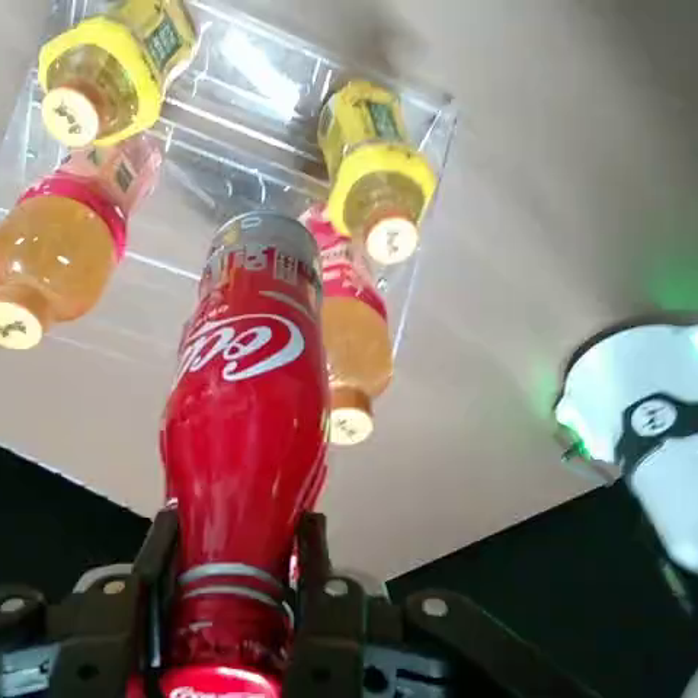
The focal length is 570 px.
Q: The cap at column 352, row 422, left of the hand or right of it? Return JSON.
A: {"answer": "right"}
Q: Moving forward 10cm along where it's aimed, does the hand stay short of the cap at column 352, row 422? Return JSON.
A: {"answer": true}
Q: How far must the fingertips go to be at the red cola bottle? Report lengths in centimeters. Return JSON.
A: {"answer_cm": 3.8}
